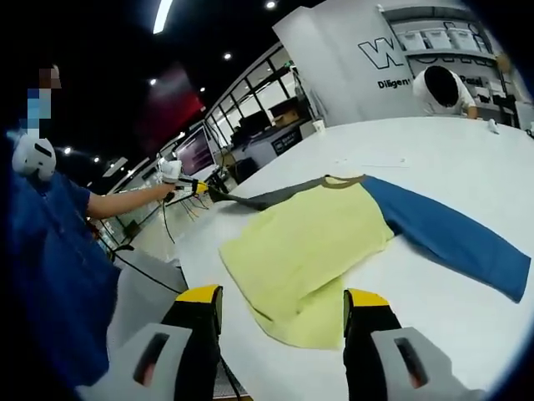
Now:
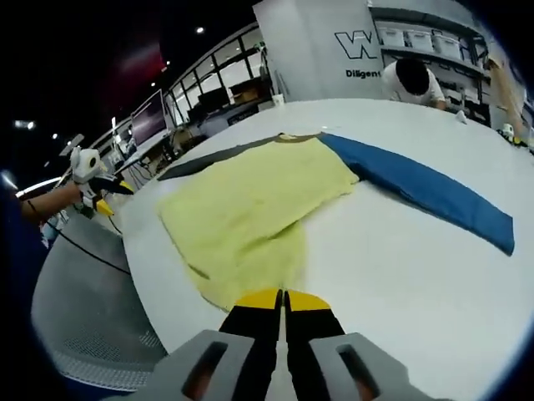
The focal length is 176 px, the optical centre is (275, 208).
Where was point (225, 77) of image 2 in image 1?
[262, 98]
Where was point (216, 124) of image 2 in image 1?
[261, 147]
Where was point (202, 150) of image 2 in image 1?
[253, 187]
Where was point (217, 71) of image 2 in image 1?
[253, 93]
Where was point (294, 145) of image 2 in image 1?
[339, 191]
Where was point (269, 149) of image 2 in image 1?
[318, 194]
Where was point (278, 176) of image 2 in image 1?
[326, 230]
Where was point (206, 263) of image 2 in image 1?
[269, 307]
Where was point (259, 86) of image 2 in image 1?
[297, 106]
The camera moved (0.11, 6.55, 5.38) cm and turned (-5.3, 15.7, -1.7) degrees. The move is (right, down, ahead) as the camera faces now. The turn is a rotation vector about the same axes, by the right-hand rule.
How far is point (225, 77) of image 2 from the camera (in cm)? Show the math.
Match in image 1: (262, 98)
Lens distortion: too large to triangulate
Estimated depth ~ 312.7 cm
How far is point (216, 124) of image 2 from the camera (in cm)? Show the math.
Match in image 1: (261, 147)
Lens distortion: too large to triangulate
Estimated depth ~ 211.9 cm
